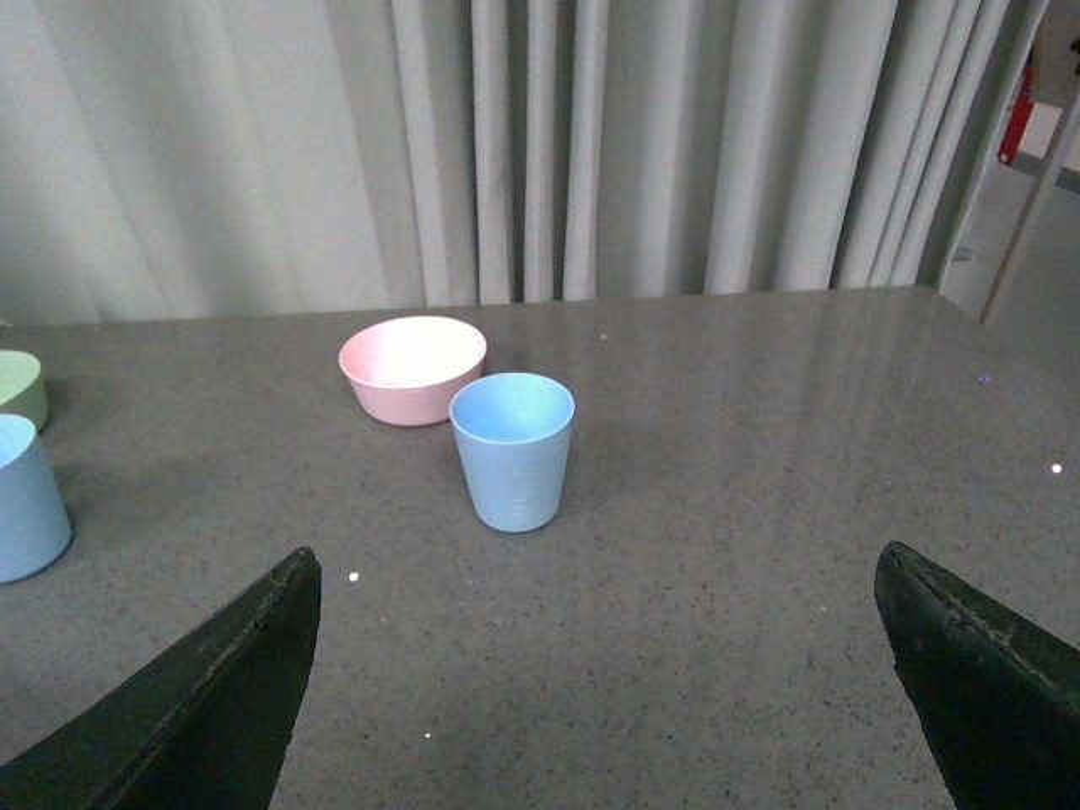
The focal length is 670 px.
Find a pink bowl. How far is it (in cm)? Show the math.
Pixel: (407, 367)
Edges: (341, 370), (480, 370)
Apparent size = 480 − 341 = 139 px
Physical size ≈ 11.4 cm
Distance from the camera = focal length × physical size ÷ apparent size = 670 × 11.4 ÷ 139 = 54.9 cm
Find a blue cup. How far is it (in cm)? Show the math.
Pixel: (512, 421)
Edges: (513, 373), (513, 530)
Apparent size = 530 − 373 = 157 px
Physical size ≈ 10.2 cm
Distance from the camera = focal length × physical size ÷ apparent size = 670 × 10.2 ÷ 157 = 43.5 cm
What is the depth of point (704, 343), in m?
0.65
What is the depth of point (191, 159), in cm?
63.8
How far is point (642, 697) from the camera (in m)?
0.34
